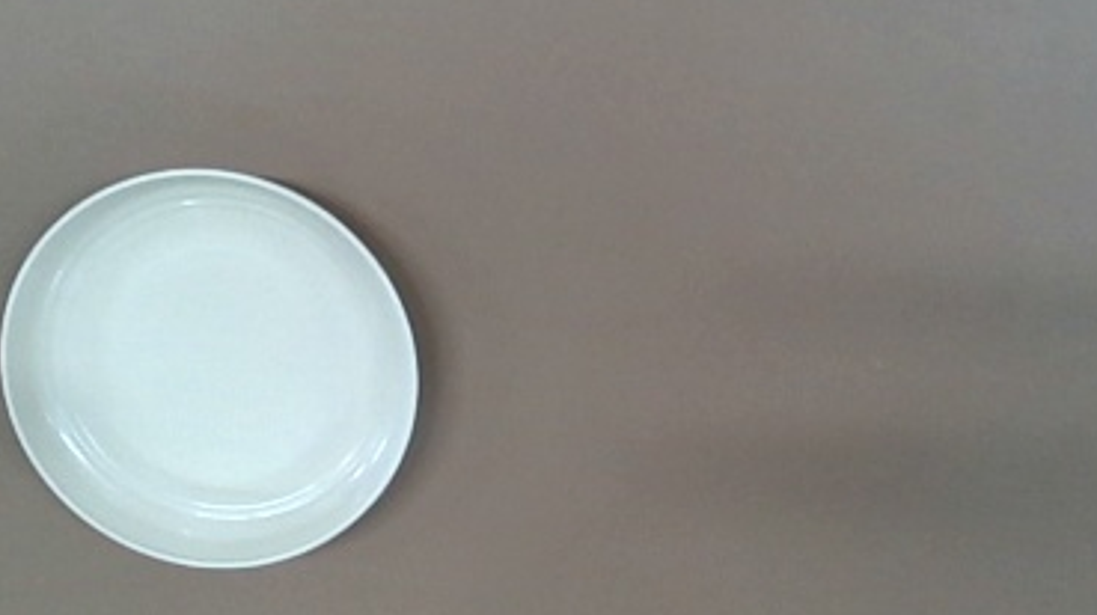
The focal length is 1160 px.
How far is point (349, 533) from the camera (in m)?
0.592
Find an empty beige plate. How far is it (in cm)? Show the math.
Position in the image: (206, 366)
Edges: (1, 369), (417, 369)
Size in pixels = 417 - 1 = 416 px
Actual size: about 19.9 cm
Depth = focal length * actual size / size in pixels = 1160 * 19.9 / 416 = 55.5 cm
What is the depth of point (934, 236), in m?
0.553
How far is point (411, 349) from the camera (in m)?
0.540
